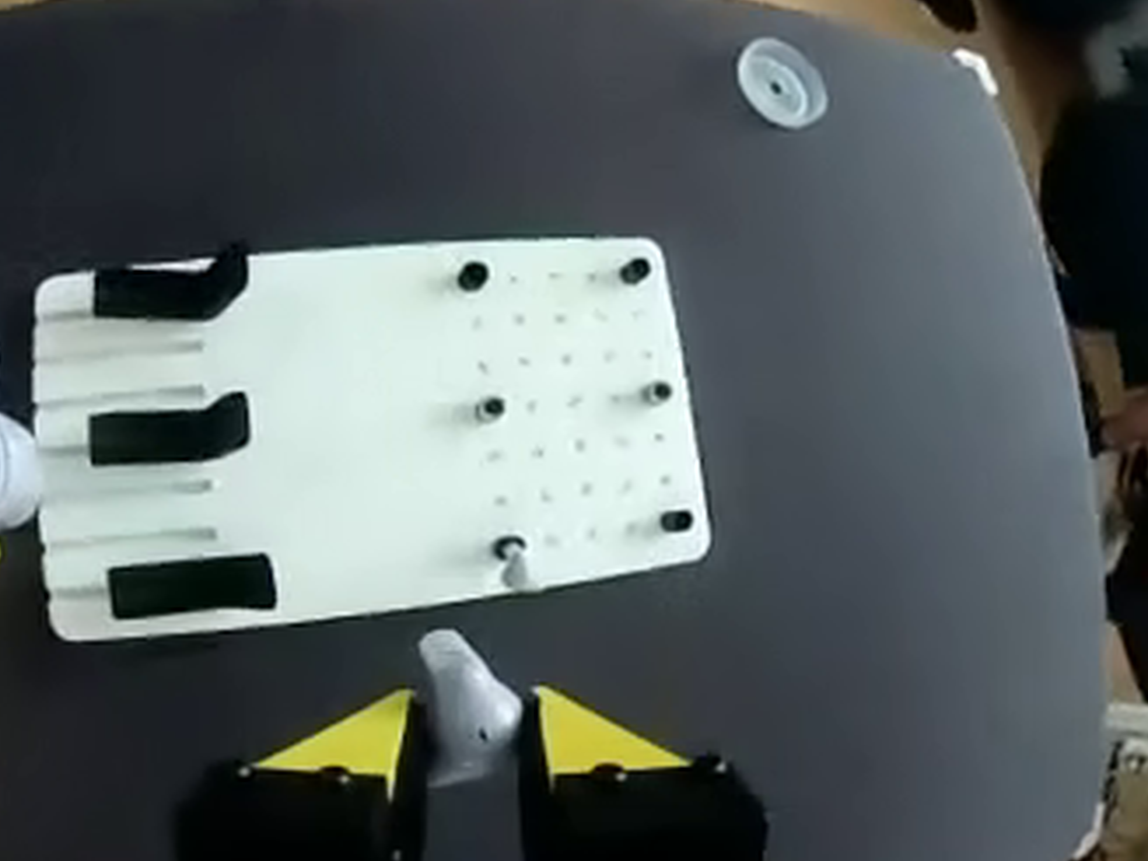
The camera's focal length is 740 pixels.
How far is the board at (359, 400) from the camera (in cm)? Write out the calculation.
Real size ≈ 16.1 cm
Endpoints: (342, 245), (383, 614)
Size in pixels = √((383 − 342)² + (614 − 245)²) = 371 px
Depth = focal length × real size / size in pixels = 740 × 16.1 / 371 = 32.1 cm
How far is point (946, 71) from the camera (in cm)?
46.8
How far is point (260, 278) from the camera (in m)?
0.307
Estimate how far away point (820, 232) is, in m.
0.396
